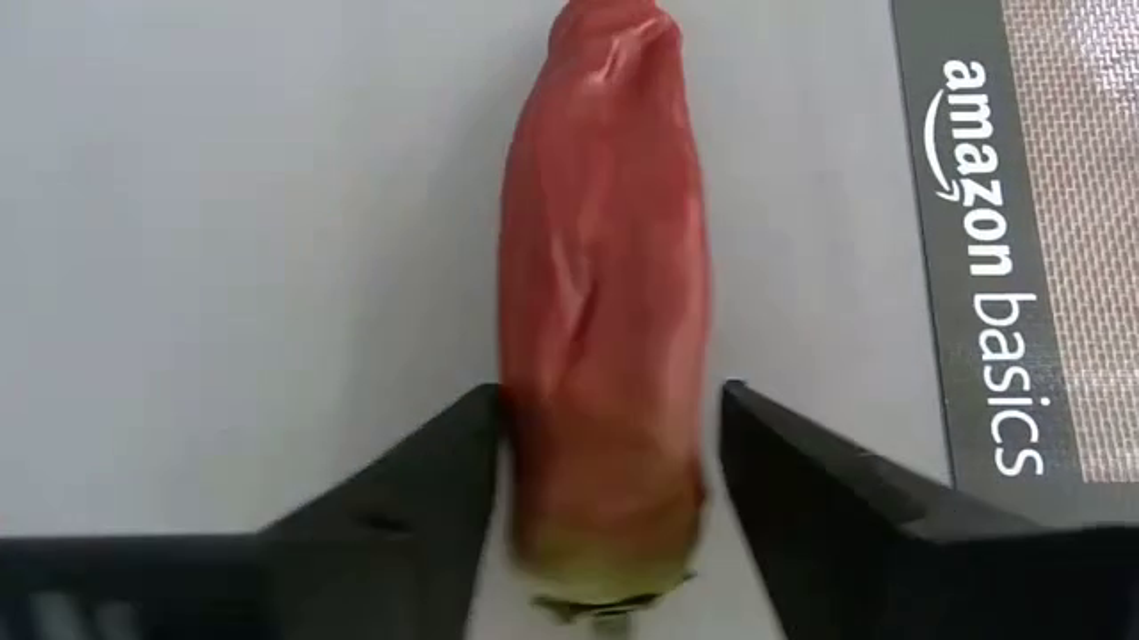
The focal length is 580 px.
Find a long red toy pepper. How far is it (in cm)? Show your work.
Pixel: (602, 304)
Opposite edges: (499, 302), (707, 302)
Span in pixels = 707 - 499 = 208 px
Actual span ~ 3.5 cm
Distance = focal length * actual span / span in pixels = 580 * 3.5 / 208 = 9.8 cm
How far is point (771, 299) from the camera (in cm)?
12.3
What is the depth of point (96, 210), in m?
0.131
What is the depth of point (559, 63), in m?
0.103
